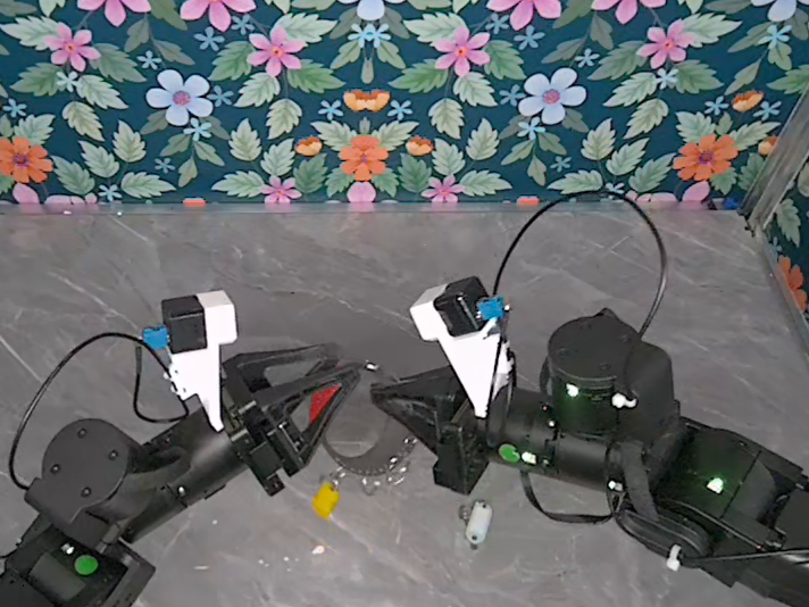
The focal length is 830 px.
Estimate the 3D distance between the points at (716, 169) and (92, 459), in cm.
104.4
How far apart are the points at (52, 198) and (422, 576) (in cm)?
77.2
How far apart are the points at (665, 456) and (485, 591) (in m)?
0.415
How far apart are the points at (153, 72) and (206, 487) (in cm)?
66.3
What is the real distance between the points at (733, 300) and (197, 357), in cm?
85.7
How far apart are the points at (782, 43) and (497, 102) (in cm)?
35.9
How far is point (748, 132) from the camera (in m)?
1.171
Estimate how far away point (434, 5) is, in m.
1.020
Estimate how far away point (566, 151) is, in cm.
119.4
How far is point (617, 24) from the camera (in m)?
1.039
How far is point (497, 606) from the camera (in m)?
0.870
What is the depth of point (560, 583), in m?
0.887
